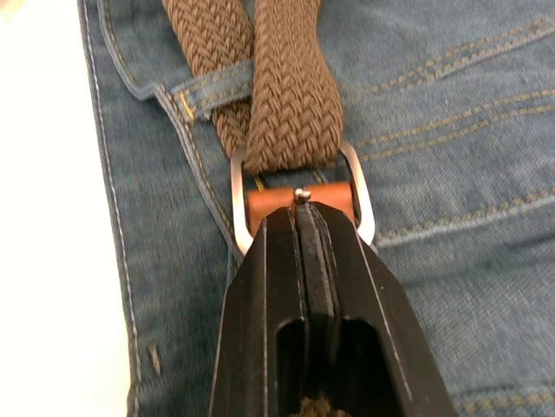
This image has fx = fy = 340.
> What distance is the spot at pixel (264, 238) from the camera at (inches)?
2.9 in
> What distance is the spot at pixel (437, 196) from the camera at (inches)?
3.9 in
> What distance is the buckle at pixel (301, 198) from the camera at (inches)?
3.6 in
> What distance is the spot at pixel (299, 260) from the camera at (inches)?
2.7 in
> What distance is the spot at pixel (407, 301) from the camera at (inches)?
2.4 in
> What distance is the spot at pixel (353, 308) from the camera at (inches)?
2.3 in
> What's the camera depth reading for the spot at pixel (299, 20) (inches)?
4.6 in
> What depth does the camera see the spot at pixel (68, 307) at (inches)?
3.7 in
